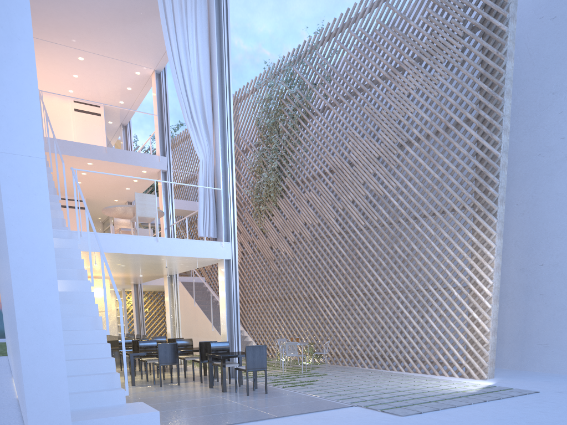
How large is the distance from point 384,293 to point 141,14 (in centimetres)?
385

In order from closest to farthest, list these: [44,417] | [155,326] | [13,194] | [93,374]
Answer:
[44,417], [13,194], [93,374], [155,326]

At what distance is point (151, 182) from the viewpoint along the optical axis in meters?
7.14

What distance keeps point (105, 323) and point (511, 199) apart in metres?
7.60

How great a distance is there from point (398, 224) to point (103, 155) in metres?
3.98

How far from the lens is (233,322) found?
15.4 ft

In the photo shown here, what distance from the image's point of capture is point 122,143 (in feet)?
27.4

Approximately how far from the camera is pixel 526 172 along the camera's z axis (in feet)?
17.9

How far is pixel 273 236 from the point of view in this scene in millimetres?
7174

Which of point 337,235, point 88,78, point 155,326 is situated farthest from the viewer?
point 155,326

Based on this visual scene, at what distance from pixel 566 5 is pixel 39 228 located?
5411mm

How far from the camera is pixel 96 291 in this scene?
19.6ft

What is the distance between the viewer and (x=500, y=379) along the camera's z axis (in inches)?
168

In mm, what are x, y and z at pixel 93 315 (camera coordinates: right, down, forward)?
(-1380, 701, 3298)

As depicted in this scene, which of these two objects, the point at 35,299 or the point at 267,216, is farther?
the point at 267,216

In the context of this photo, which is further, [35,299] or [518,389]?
[518,389]

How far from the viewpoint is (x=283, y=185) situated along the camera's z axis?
712 centimetres

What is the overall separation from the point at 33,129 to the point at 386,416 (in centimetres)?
242

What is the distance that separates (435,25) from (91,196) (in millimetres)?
5287

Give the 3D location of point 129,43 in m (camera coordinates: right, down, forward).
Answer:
(-1.75, -1.77, 6.30)

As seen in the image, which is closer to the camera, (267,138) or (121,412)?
(121,412)

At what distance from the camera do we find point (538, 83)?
5.57 metres

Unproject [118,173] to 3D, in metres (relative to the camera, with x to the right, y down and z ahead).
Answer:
(-2.19, -0.47, 6.72)
